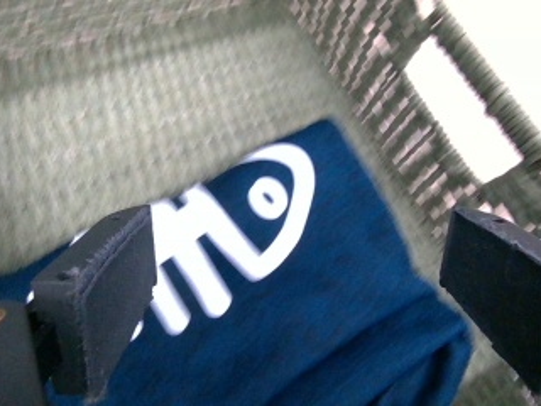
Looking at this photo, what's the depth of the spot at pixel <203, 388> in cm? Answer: Approximately 21 cm
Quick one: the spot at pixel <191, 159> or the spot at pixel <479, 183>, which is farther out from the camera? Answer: The spot at pixel <191, 159>
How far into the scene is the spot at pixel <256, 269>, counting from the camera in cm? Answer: Approximately 23 cm
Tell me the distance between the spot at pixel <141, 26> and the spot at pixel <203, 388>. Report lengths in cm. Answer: Approximately 26 cm
